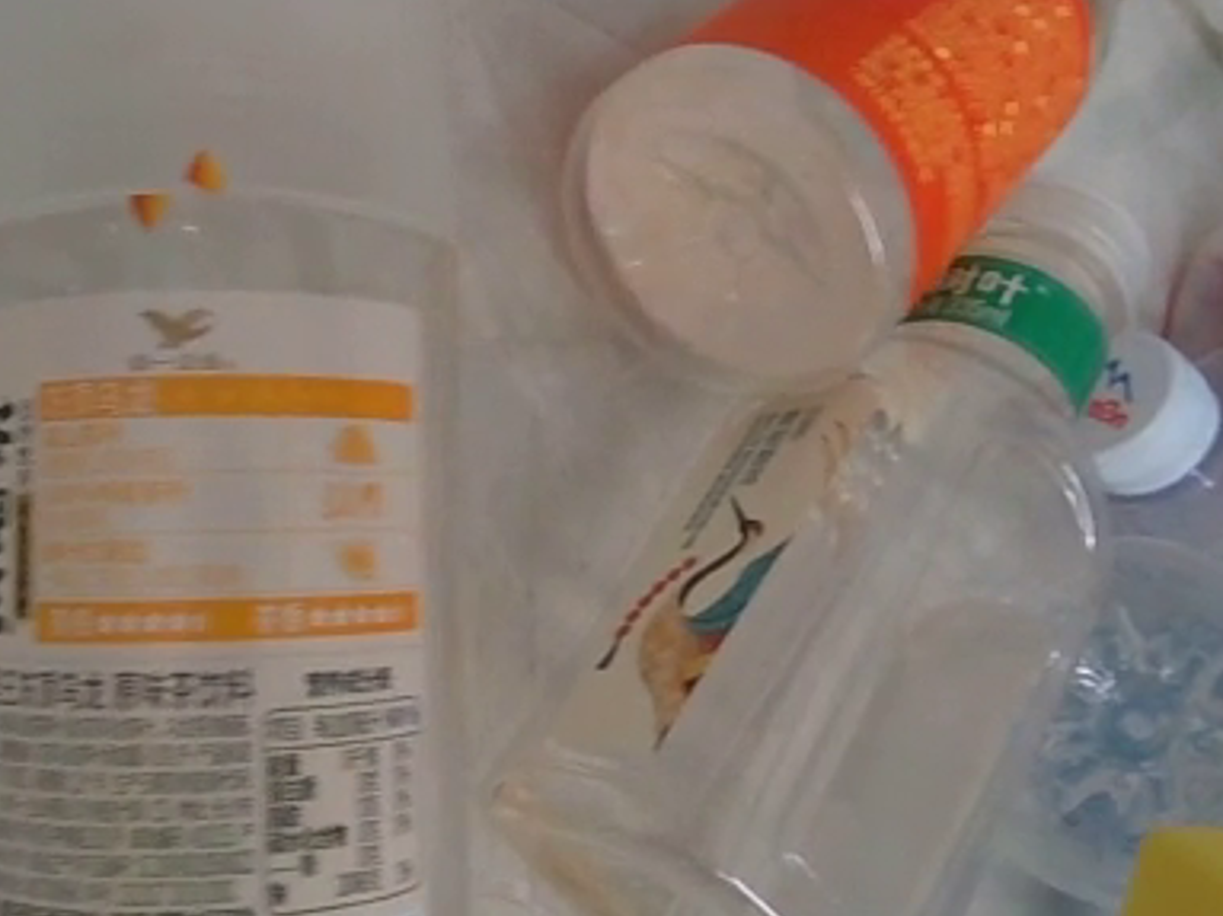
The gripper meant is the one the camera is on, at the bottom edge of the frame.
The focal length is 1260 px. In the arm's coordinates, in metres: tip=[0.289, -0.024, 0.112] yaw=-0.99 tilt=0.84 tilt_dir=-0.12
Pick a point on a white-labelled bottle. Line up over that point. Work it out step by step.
White-labelled bottle: pixel (199, 706)
Where the gripper would land: (262, 827)
Error right in the picture ≈ -0.005 m
Error up in the picture ≈ 0.012 m
Picture right, in the arm's axes = (cos(yaw), sin(yaw)) = (cos(-0.99), sin(-0.99)) = (0.549, -0.836)
Picture up, in the arm's axes = (-sin(yaw), cos(yaw)) = (0.836, 0.549)
Move = error right × picture right + error up × picture up = -0.005 × (0.549, -0.836) + 0.012 × (0.836, 0.549) = (0.007, 0.011) m
Target = tip + move = (0.289, -0.024) + (0.007, 0.011) = (0.296, -0.013) m
Distance to move = √(0.007² + 0.011²) = 0.013 m
Lined up before moving (within 0.02 m)? 0.013 < 0.02, so yes
